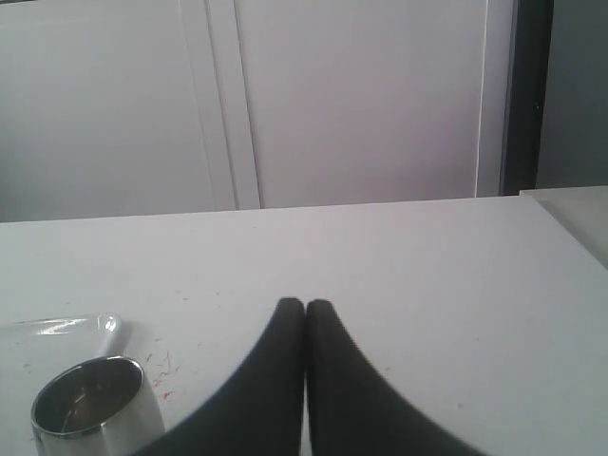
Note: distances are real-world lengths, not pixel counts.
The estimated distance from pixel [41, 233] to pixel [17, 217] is forty-two centimetres.
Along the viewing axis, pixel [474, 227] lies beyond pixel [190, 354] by twenty-two centimetres.
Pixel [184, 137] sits one hundred one centimetres from the camera.
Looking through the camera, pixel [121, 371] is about thirty-three centimetres away.
